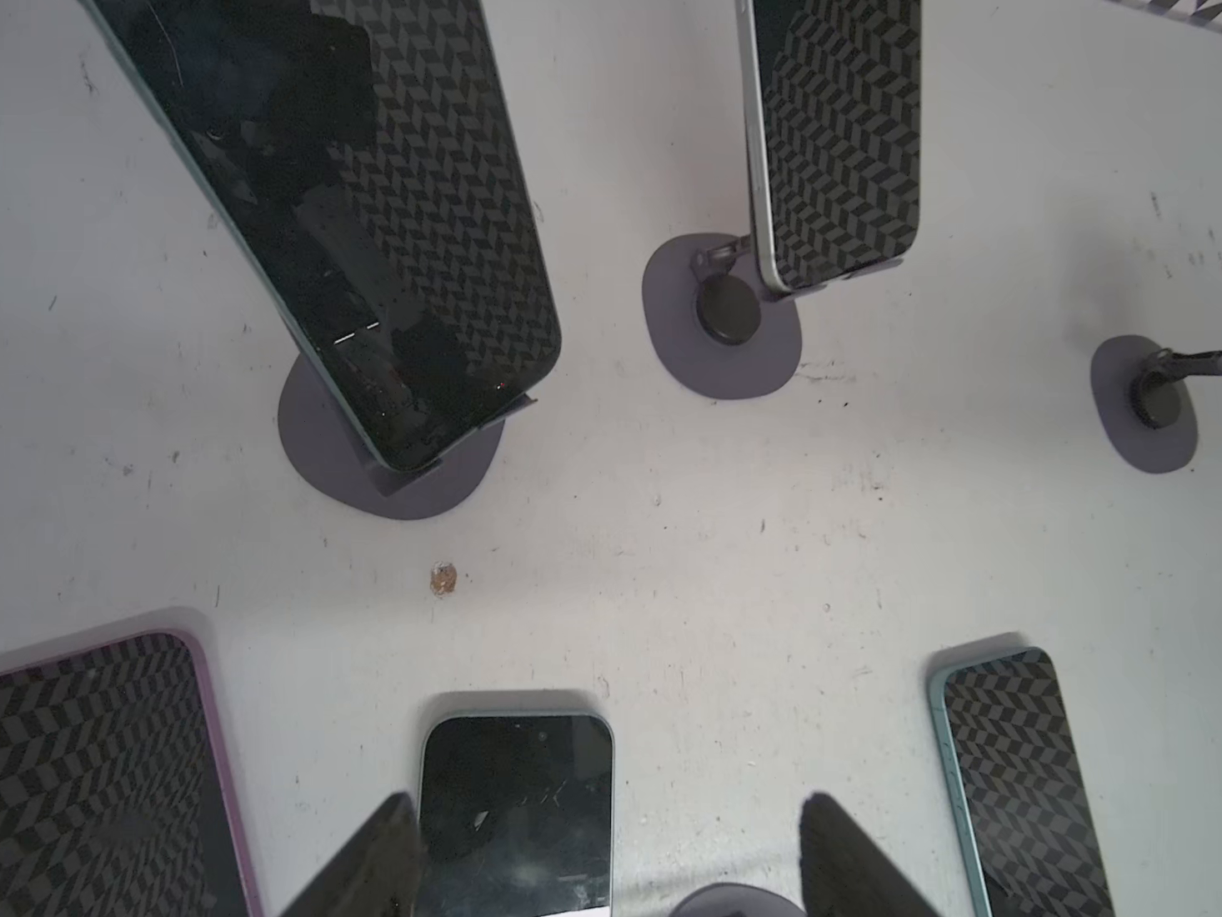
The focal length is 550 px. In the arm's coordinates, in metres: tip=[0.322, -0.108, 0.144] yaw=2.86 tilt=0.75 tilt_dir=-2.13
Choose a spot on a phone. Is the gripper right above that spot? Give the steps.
Phone: at (829, 13)
Where the gripper would land: (515, 735)
Gap right in the picture ≈ 0.081 m
Gap up in the picture ≈ 0.213 m
Picture right, in the arm's axes = (cos(yaw), sin(yaw)) = (cos(2.86), sin(2.86)) = (-0.961, 0.278)
Picture up, in the arm's axes = (-sin(yaw), cos(yaw)) = (-0.278, -0.961)
Move = gap right * picture right + gap up * picture up = 0.081 * (-0.961, 0.278) + 0.213 * (-0.278, -0.961) = (-0.137, -0.182) m
New position = tip + move = (0.322, -0.108) + (-0.137, -0.182) = (0.185, -0.290) m
Distance to move = sqrt((-0.137)^2 + (-0.182)^2) = 0.228 m
Lined up (within 0.02 m)? 0.228 >= 0.02, so no
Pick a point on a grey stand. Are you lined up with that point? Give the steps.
Grey stand: at (729, 340)
Where the gripper would land: (515, 735)
Gap right in the picture ≈ 0.100 m
Gap up in the picture ≈ 0.166 m
Picture right, in the arm's axes = (cos(yaw), sin(yaw)) = (cos(2.86), sin(2.86)) = (-0.961, 0.278)
Picture up, in the arm's axes = (-sin(yaw), cos(yaw)) = (-0.278, -0.961)
Move = gap right * picture right + gap up * picture up = 0.100 * (-0.961, 0.278) + 0.166 * (-0.278, -0.961) = (-0.142, -0.132) m
New position = tip + move = (0.322, -0.108) + (-0.142, -0.132) = (0.180, -0.240) m
Distance to move = sqrt((-0.142)^2 + (-0.132)^2) = 0.194 m
Lined up (within 0.02 m)? 0.194 >= 0.02, so no
